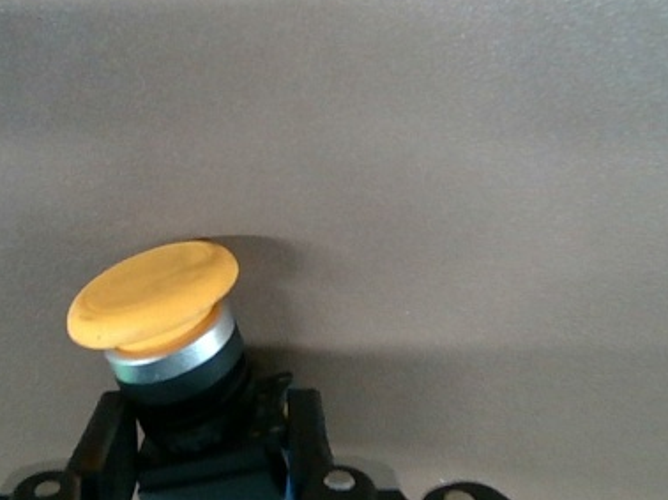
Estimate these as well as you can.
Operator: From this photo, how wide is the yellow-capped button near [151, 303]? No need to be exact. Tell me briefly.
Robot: Looks like 4 cm.
